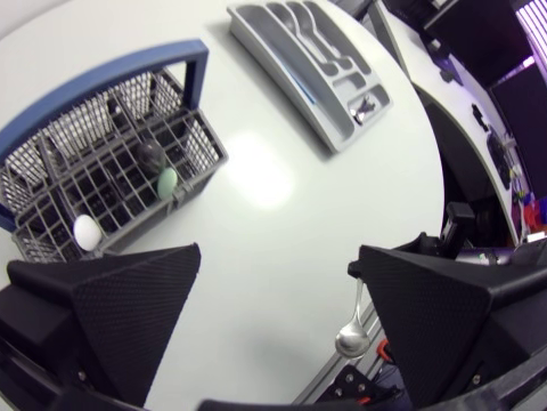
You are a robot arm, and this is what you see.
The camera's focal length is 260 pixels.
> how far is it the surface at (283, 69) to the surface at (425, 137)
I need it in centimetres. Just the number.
50.7
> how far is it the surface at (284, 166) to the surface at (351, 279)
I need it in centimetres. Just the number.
22.5
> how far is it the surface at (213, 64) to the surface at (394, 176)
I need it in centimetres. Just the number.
44.6
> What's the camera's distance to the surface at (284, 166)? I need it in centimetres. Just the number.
41.5
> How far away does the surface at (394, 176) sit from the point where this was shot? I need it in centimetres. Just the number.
53.6
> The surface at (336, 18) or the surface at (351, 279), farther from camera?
surface at (336, 18)
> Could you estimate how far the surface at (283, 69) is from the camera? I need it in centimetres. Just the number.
40.0
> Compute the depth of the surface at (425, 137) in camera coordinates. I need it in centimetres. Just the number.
65.4
